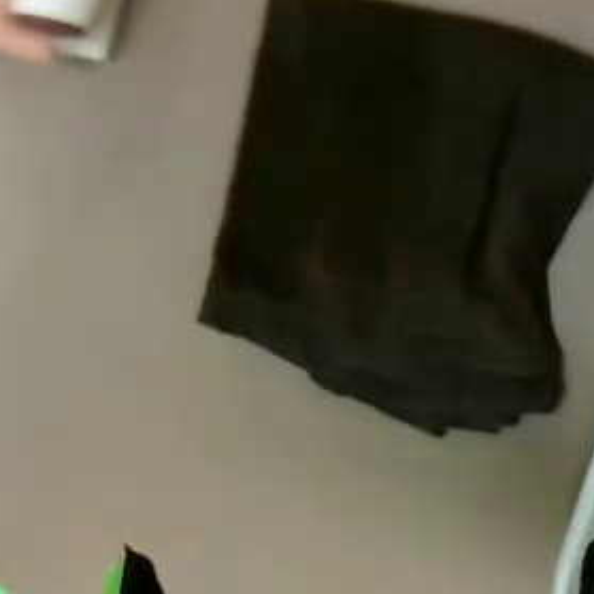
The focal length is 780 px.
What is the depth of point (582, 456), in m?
0.311
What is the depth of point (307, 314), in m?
0.333
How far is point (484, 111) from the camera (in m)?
0.303
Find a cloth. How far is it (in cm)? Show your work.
Location: (422, 150)
Edge pixels: (370, 404), (456, 17)
Apparent span = sqrt((456 - 370)^2 + (404 - 17)^2) = 396 px
Real span: about 17.0 cm
Depth = focal length * real span / apparent span = 780 * 17.0 / 396 = 33.5 cm
